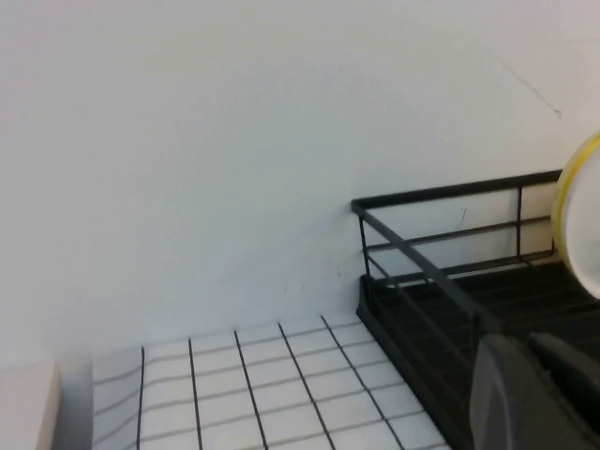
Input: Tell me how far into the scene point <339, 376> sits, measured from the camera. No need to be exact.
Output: 480mm
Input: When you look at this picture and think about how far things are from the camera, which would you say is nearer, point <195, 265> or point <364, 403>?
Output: point <364, 403>
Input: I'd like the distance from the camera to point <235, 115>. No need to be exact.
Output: 499mm
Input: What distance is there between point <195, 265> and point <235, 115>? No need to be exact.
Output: 145mm
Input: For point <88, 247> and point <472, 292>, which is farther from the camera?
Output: point <472, 292>
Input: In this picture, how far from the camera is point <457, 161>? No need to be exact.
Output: 572mm
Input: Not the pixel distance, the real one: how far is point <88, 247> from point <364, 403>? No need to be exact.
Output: 271mm
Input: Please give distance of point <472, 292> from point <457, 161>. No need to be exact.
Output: 138mm
